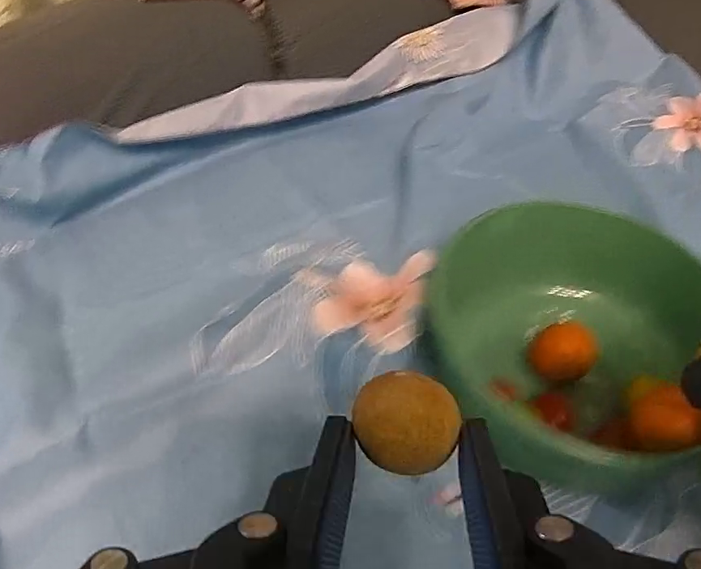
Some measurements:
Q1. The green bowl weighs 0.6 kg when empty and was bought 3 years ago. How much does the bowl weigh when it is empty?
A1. 0.6 kg

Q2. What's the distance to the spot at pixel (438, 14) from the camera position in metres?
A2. 0.622 metres.

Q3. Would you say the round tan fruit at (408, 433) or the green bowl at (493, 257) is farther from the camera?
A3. The green bowl.

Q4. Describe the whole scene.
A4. A blue cloth with pink flowers is spread over a surface, and its far edge is folded to show a paler side. A green bowl holding orange and red round items sits on the right. In front, two dark gripper fingers hold a round brownish-yellow object, and something dark and cushion-like is in the background.

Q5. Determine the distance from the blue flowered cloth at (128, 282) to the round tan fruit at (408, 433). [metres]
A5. 0.336 metres.

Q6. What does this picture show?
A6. A gripper holds a round brownish-yellow object over a blue flowered cloth, beside a green bowl with orange and red items in it.

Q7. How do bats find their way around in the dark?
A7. Many bats make high-pitched sounds and listen for the echoes.

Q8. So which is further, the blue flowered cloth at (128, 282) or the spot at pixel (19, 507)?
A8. The blue flowered cloth at (128, 282).

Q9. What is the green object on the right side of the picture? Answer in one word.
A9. Bowl

